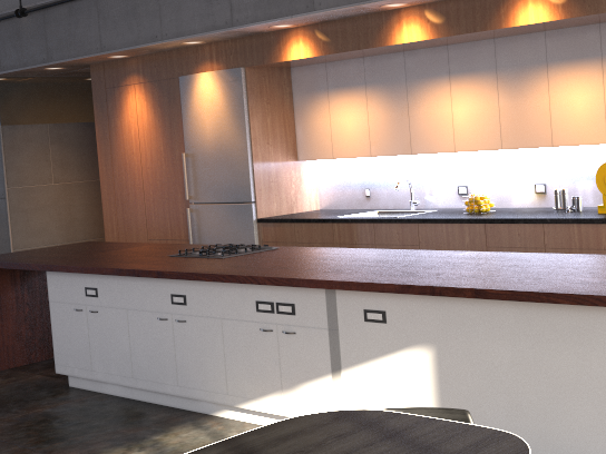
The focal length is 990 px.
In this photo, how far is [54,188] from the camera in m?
12.0

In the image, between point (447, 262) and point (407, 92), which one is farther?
point (407, 92)

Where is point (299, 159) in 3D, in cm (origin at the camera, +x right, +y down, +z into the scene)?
(-3, -65, 956)

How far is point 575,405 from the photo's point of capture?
4432mm

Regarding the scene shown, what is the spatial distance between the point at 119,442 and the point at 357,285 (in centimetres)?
194

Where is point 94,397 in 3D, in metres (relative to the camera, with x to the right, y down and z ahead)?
(-1.46, 1.21, 7.41)

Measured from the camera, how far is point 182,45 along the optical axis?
9529 mm

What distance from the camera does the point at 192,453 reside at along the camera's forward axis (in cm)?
259

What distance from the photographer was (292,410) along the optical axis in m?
5.90

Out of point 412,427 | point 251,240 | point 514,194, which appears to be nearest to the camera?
point 412,427

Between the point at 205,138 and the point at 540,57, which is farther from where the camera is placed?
the point at 205,138

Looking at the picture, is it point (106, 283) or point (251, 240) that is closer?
point (106, 283)

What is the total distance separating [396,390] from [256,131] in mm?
4435

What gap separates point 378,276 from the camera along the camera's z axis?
534 cm

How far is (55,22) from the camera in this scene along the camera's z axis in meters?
10.5

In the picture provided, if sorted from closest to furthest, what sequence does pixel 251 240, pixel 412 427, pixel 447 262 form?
1. pixel 412 427
2. pixel 447 262
3. pixel 251 240

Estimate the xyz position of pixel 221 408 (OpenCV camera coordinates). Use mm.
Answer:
(-507, 1158, 6507)

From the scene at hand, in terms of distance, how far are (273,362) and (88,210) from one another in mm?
6818

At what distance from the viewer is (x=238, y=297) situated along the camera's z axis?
6.15m

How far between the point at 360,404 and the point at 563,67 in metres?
3.27

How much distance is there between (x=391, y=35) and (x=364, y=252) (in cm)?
213

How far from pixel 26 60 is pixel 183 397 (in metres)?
5.53

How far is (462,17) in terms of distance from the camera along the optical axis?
7.25m
